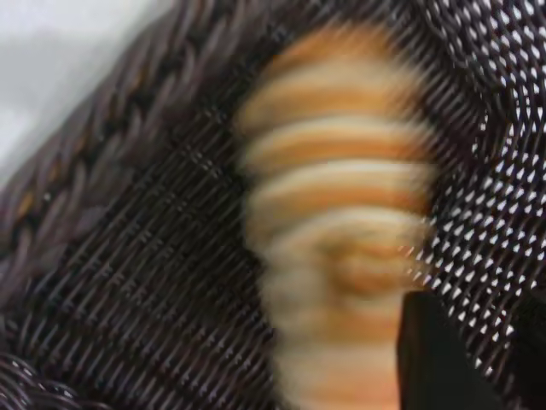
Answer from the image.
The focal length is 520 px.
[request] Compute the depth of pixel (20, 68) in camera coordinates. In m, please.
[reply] 0.222 meters.
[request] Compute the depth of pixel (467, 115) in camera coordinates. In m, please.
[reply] 0.317 meters.
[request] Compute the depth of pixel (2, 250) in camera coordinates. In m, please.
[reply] 0.227 meters.
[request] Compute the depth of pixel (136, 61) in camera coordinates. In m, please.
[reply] 0.237 meters.
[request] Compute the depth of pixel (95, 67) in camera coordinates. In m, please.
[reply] 0.232 meters.
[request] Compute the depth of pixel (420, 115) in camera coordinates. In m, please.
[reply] 0.305 meters.
